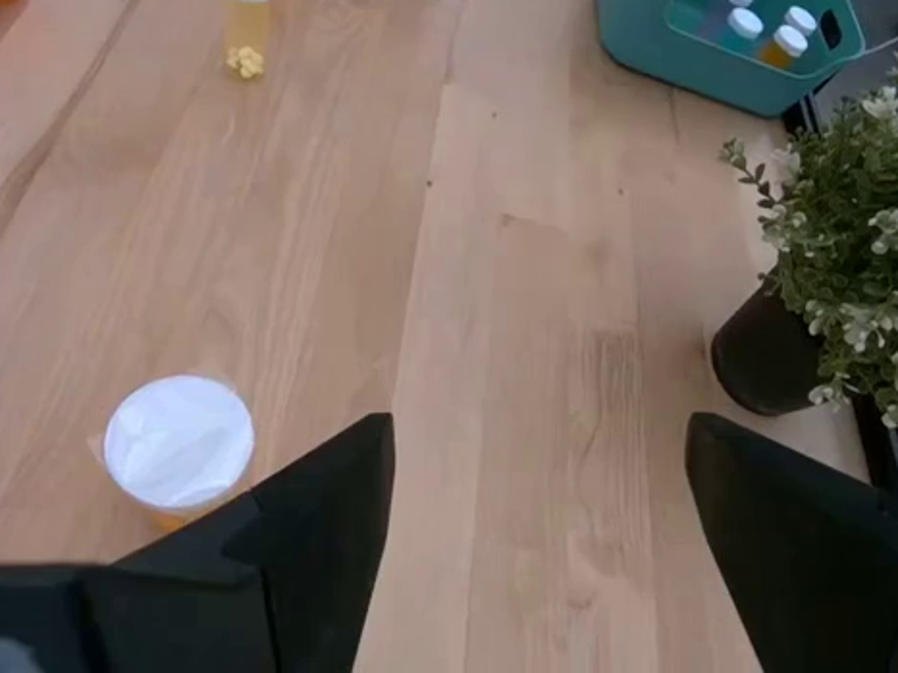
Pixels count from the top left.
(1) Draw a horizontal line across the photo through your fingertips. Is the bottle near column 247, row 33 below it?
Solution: No.
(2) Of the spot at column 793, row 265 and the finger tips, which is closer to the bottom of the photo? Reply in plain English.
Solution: The finger tips are nearer the bottom of the photo than the spot at column 793, row 265.
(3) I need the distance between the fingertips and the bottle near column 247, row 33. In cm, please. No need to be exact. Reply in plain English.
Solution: I estimate 33 cm.
